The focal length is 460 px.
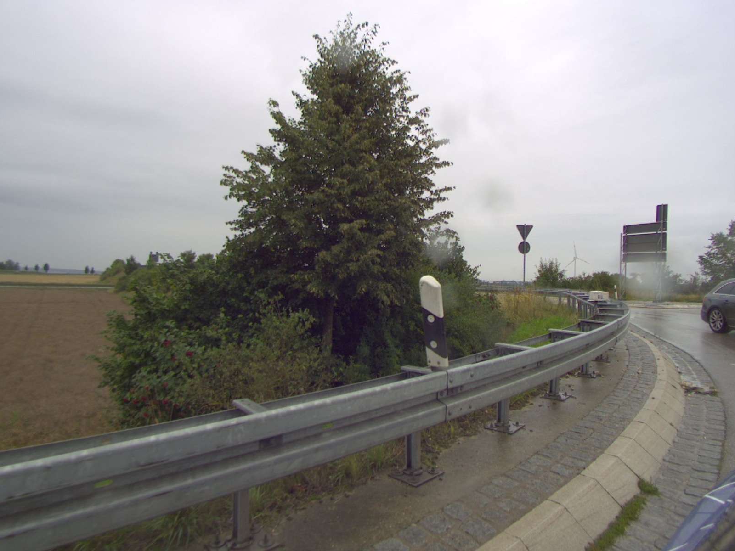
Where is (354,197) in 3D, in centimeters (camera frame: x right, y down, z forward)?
(-24, -135, 811)

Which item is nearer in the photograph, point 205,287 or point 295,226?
point 295,226

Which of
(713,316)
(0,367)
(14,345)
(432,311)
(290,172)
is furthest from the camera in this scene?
(14,345)

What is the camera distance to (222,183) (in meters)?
8.30

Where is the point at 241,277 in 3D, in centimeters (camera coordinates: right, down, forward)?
(-245, 3, 879)

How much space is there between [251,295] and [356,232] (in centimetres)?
287

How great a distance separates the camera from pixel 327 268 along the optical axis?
853 centimetres

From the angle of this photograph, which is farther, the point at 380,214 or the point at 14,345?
the point at 14,345

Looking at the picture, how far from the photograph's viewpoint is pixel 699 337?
34.7ft

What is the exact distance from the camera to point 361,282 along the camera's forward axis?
7789mm

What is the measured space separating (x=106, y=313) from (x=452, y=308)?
7.49 m

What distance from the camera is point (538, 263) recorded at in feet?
159

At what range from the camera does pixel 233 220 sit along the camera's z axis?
29.0 feet

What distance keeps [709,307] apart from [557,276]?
1441 inches

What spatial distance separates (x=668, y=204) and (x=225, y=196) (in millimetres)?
25724

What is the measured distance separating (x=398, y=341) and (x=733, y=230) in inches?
1497

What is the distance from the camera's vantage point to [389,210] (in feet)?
27.3

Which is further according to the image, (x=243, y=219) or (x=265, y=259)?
(x=265, y=259)

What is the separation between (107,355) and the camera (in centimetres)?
830

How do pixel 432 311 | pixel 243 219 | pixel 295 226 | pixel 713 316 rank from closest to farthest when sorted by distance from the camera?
pixel 295 226
pixel 243 219
pixel 432 311
pixel 713 316

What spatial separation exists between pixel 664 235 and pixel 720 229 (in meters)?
15.5

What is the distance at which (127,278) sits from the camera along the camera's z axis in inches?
364

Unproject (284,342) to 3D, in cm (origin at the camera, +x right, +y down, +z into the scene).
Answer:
(-144, 111, 789)
